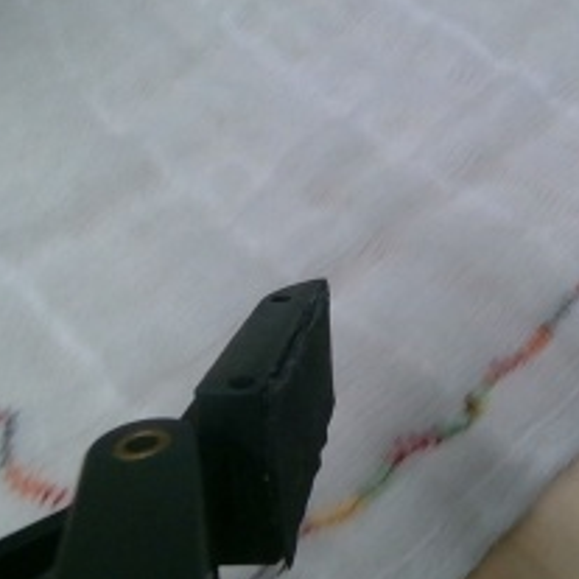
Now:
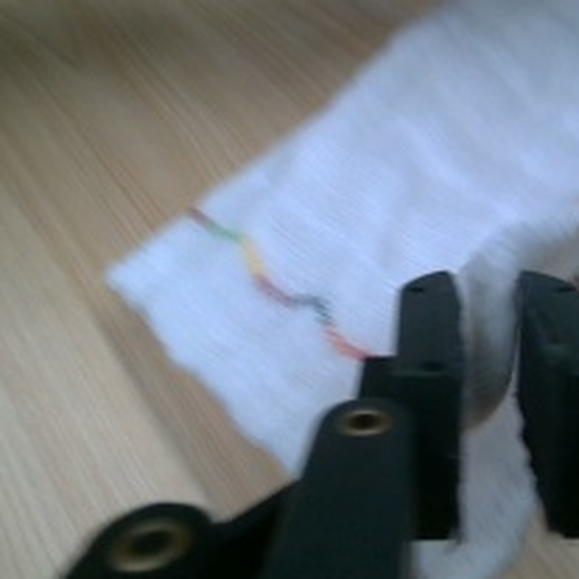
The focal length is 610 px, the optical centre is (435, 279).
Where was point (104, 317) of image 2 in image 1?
out of view
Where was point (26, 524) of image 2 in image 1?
out of view
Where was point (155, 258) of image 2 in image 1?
out of view
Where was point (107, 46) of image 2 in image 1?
out of view
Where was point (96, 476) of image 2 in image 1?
out of view
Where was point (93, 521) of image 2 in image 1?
out of view
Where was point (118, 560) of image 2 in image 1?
on the gripper
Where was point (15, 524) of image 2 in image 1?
out of view
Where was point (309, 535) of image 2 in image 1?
on the gripper
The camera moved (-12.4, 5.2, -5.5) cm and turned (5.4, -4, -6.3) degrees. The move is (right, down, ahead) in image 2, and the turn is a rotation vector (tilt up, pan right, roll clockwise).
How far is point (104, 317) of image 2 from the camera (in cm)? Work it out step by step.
Same point in image 1: out of view, so can't triangulate
Estimated depth ≈ 17.1 cm
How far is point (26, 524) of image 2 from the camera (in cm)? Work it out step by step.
Same point in image 1: out of view, so can't triangulate
Estimated depth ≈ 14.2 cm
